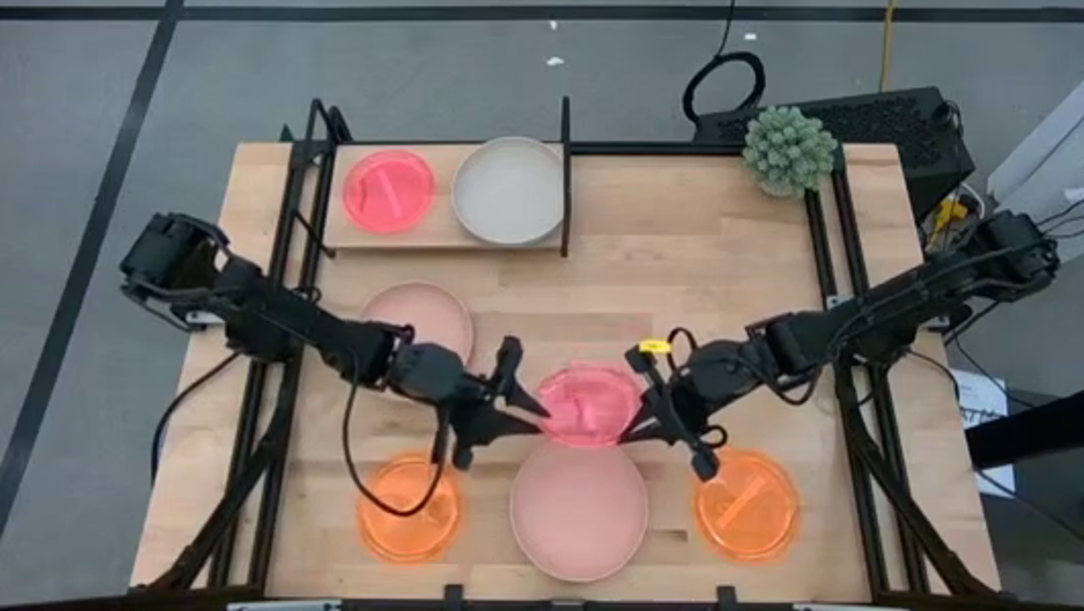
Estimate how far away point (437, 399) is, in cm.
81.0
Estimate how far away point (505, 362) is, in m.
0.81
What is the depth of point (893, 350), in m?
0.90
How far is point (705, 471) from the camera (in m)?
0.77
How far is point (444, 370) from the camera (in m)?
0.74
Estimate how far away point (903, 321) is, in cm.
85.0
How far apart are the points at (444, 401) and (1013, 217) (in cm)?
67.1
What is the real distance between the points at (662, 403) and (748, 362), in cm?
11.1
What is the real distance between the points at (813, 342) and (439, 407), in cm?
45.2
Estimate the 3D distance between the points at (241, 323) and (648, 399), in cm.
53.7
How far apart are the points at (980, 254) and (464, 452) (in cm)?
64.6
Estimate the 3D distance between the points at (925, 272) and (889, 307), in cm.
5.1
